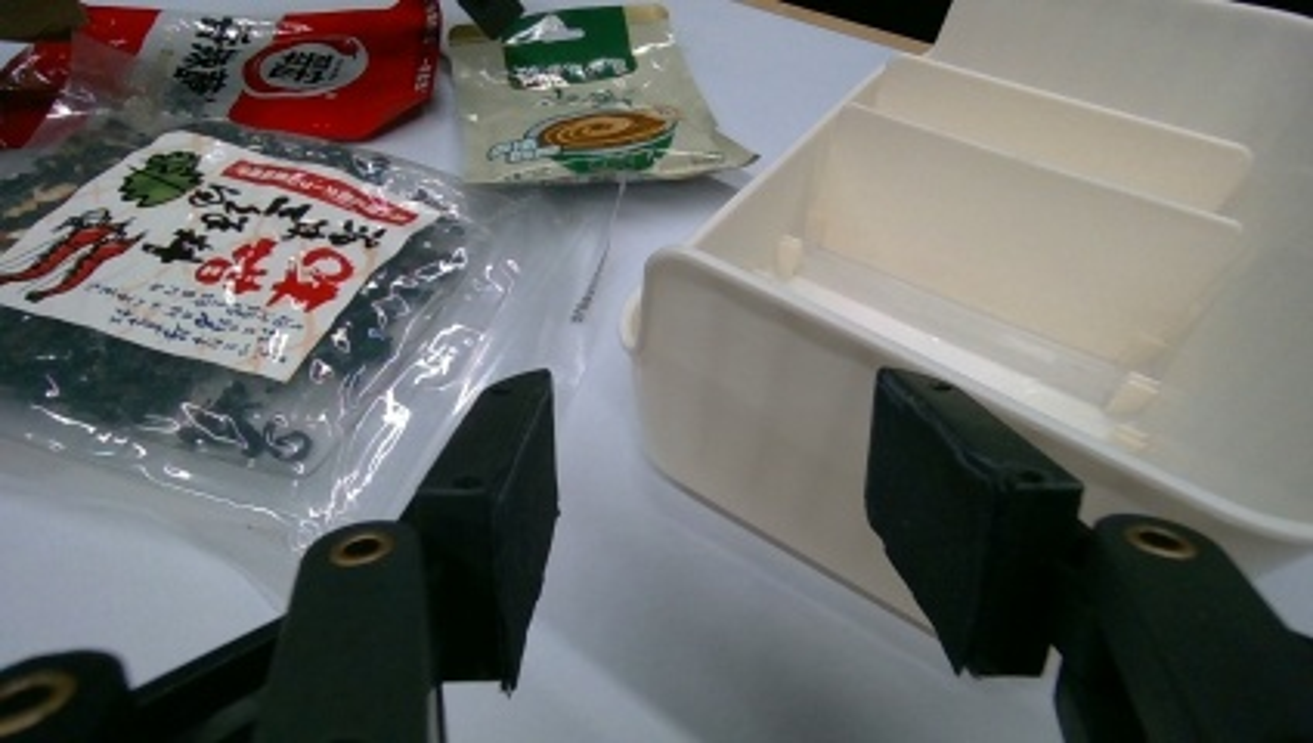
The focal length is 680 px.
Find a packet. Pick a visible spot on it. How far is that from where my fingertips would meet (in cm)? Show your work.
Where the fingertips would meet: at (709, 410), depth ≈ 11.2 cm
Packet: at (580, 103), depth ≈ 35.0 cm
Ahead = object depth − fingertip depth = 35.0 − 11.2 = 23.8 cm
Right of the fingertips ≈ -4.8 cm
Down from the fingertips ≈ -14.6 cm
Total distance = √(ahead² + right² + down²) = √(23.8² + (-4.8)² + (-14.6)²) = 28.3 cm
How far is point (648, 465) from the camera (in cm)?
20.7
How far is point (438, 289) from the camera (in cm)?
24.4
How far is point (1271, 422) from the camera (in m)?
0.139
